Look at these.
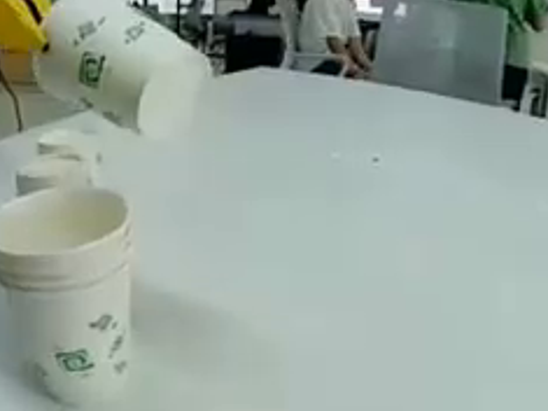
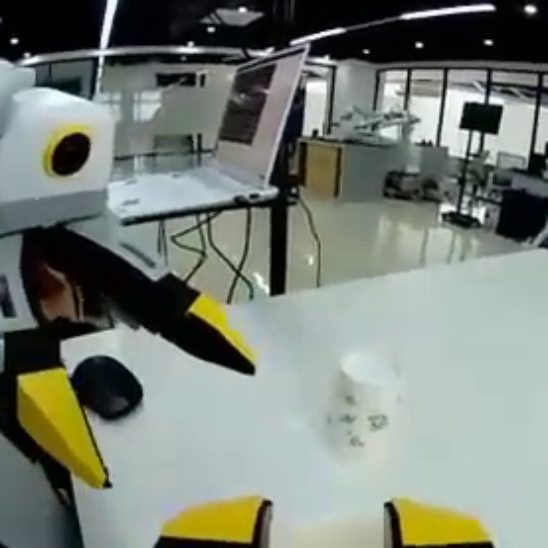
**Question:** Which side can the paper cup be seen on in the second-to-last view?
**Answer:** left

